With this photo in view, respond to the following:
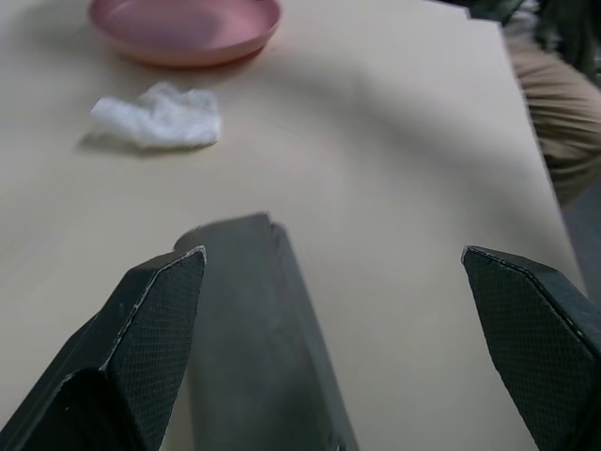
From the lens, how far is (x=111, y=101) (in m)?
0.27

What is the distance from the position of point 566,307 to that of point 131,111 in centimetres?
28.8

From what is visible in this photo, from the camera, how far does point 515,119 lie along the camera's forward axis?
0.35 metres

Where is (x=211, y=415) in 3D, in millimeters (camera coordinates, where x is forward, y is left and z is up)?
(144, 35, -74)

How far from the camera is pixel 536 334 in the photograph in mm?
70

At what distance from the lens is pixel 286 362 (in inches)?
6.16

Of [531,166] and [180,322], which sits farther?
[531,166]

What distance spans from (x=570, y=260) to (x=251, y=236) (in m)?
0.21

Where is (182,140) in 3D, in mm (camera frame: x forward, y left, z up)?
(275, 87, 64)

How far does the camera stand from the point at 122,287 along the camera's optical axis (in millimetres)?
71

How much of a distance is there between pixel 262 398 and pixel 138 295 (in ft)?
0.32

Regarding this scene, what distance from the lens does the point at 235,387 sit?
0.15 metres

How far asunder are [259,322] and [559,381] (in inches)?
4.85

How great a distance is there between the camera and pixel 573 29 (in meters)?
0.87

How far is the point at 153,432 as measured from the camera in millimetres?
67

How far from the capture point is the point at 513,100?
1.221 feet

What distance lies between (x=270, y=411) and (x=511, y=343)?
97 millimetres

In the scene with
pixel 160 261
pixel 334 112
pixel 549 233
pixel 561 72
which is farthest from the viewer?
pixel 561 72

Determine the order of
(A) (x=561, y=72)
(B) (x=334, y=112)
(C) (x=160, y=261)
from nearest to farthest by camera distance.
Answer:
(C) (x=160, y=261)
(B) (x=334, y=112)
(A) (x=561, y=72)

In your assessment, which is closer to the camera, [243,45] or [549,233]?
[549,233]

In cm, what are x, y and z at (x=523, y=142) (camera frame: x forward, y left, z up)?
(32.6, -19.7, 7.5)

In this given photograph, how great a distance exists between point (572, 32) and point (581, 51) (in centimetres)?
5.2

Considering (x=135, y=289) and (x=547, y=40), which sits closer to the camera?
(x=135, y=289)
